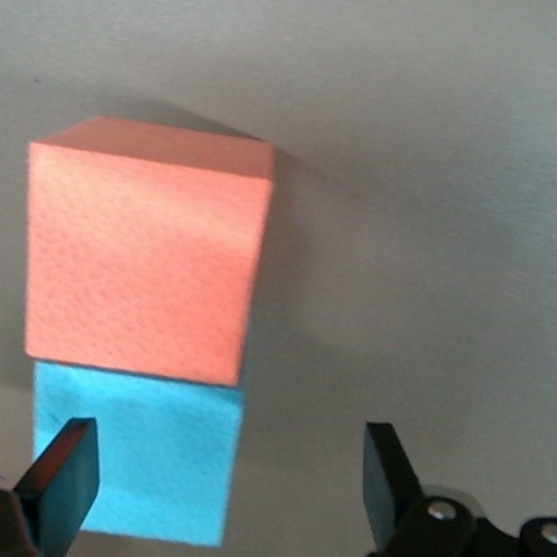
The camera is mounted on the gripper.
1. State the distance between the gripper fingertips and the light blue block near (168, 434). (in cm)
2.0cm
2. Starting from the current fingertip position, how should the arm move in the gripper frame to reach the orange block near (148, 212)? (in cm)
left: 1.9cm; up: 7.2cm; back: 1.4cm
